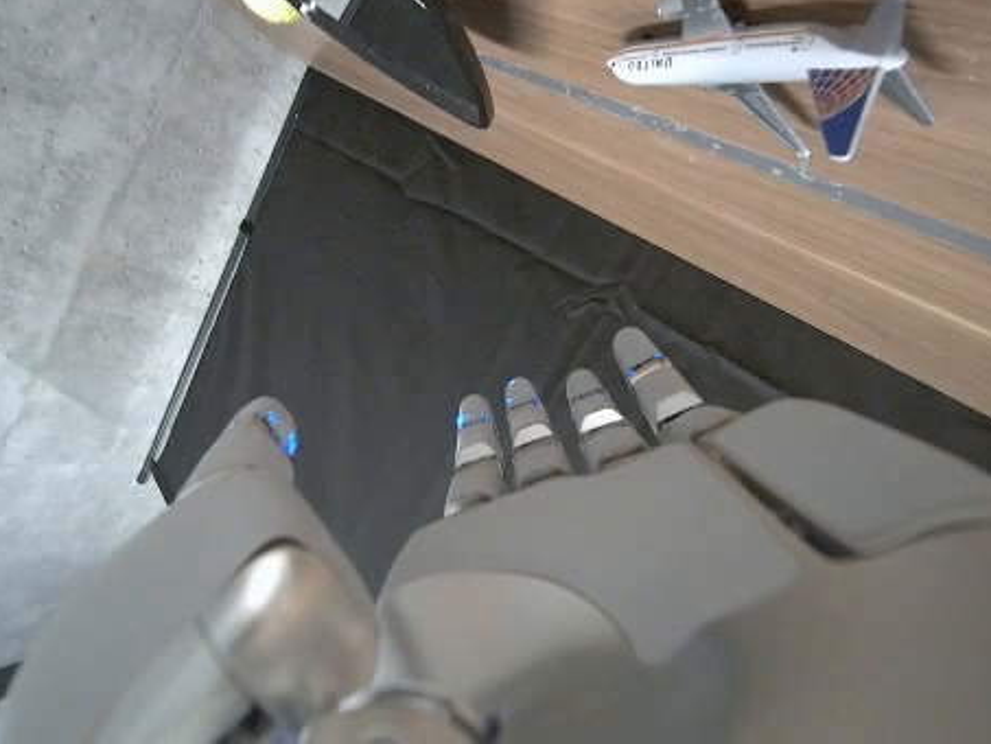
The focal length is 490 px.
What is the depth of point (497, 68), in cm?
39.7
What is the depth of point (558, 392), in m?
0.583
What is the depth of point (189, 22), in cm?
89.4
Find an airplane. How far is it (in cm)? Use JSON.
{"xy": [766, 60], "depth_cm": 17.9}
